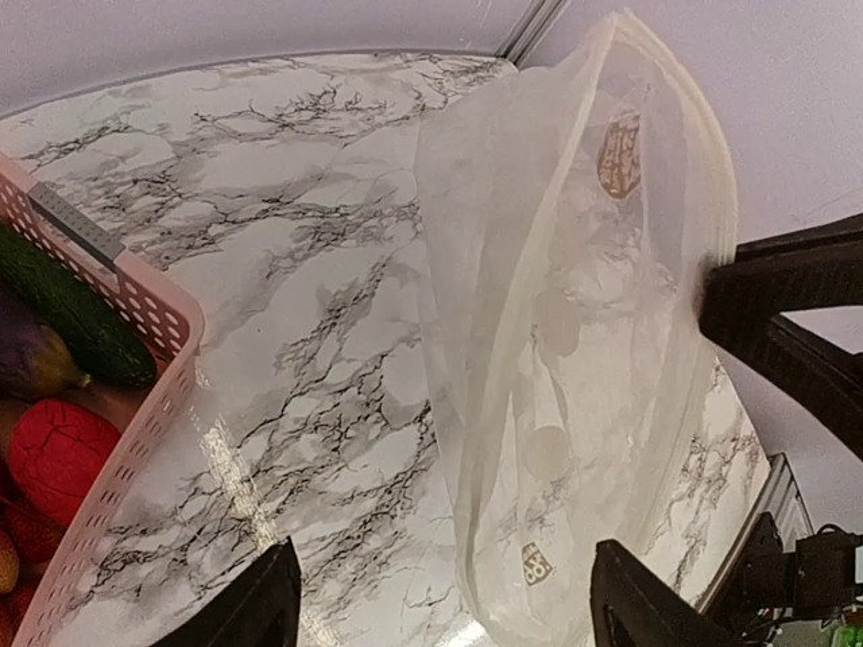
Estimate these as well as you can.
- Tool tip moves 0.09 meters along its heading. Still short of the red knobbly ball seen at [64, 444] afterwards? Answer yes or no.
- No.
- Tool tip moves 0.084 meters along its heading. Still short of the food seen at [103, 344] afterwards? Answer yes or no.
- Yes.
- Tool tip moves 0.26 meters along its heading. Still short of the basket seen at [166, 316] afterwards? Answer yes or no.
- No.
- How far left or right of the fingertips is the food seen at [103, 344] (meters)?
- Left 0.187 meters.
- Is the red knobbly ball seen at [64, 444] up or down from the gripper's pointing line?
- Down.
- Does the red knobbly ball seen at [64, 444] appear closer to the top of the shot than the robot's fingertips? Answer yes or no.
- Yes.
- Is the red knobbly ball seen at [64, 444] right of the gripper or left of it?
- Left.
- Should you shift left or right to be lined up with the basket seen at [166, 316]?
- Left.
